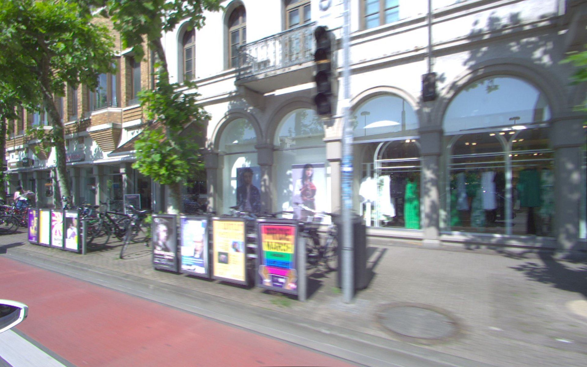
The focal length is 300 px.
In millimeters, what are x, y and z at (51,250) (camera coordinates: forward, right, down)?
(7548, -6100, 1490)

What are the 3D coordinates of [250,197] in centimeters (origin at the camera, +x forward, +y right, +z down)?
(1102, -159, 30)

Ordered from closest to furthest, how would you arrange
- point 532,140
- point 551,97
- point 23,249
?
point 551,97 < point 23,249 < point 532,140

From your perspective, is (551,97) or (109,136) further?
(109,136)

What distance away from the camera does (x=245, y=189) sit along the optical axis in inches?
439

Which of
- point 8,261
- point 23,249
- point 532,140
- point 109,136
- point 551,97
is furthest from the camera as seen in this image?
point 109,136

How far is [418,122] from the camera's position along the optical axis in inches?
296

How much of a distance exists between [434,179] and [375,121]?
2304 millimetres

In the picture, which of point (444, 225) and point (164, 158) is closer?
point (164, 158)

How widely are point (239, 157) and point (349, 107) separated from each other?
8367mm

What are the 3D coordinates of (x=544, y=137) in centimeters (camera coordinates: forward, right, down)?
(983, 821, -162)

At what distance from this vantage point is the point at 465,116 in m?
7.28

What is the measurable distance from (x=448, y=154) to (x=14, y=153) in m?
27.8

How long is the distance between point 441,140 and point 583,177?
2882 millimetres

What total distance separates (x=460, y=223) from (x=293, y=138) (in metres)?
5.54

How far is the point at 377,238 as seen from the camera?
26.4 ft

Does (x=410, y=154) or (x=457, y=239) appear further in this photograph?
(x=410, y=154)

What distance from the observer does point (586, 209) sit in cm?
642

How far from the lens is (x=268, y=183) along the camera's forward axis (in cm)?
978

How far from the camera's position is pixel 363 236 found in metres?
4.12

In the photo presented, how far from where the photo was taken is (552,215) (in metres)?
6.71

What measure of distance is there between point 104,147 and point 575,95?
1726cm

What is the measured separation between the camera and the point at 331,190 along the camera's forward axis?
851 cm
